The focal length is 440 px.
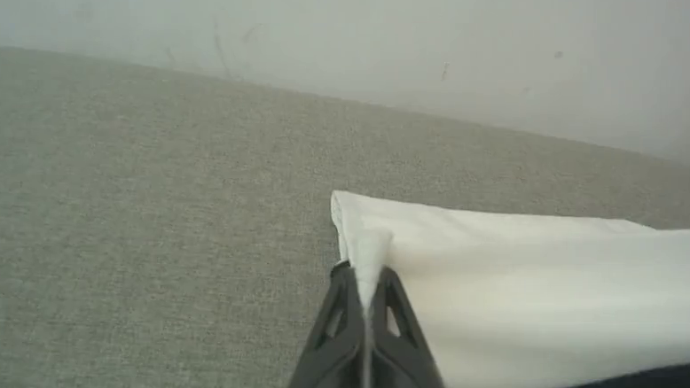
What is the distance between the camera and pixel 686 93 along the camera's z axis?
1.693 ft

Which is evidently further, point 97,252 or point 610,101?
point 610,101

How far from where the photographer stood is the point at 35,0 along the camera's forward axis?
0.49 meters

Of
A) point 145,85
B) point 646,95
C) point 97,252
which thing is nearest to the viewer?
point 97,252

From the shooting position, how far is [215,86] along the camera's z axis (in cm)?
37.9

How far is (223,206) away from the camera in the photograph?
0.830 feet

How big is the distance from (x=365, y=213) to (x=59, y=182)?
17.2 cm

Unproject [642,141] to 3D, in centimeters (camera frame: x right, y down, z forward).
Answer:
(40.1, -7.2, 56.2)

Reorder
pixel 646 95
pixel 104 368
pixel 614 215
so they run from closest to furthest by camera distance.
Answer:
pixel 104 368, pixel 614 215, pixel 646 95

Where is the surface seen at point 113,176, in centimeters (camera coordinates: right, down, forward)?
(-13.3, -1.0, 26.2)

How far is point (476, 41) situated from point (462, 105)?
8.2 centimetres

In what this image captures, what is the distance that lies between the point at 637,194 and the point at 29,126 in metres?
0.44

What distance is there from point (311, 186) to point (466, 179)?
112mm

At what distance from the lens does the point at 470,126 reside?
37.7cm

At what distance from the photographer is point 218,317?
0.20 metres

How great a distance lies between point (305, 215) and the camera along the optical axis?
25.5cm

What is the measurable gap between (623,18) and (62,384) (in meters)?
0.58

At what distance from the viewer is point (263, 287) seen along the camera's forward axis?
0.21 metres

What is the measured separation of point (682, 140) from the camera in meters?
0.56

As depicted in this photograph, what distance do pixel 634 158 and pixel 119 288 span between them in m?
0.42

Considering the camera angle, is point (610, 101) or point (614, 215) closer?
point (614, 215)

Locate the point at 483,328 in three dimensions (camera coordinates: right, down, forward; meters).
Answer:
(0.050, 0.049, 0.153)

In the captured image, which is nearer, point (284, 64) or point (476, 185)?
point (476, 185)
